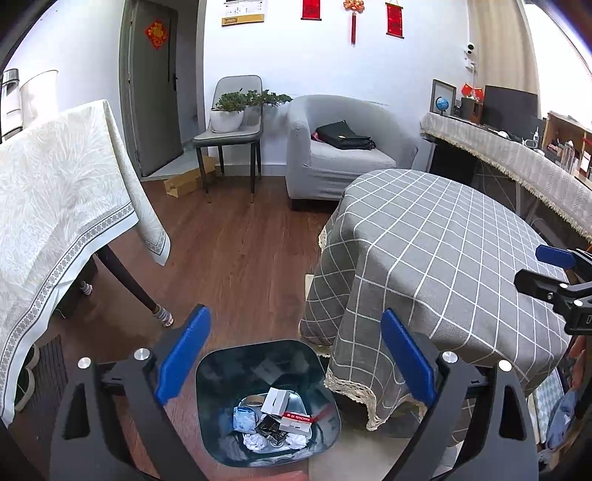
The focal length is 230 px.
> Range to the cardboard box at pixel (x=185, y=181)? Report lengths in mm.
1498mm
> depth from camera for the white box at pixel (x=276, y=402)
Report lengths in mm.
482mm
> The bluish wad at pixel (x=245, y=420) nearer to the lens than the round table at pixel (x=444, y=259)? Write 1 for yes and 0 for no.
0
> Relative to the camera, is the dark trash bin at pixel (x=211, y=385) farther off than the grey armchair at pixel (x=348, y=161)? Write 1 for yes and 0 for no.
0
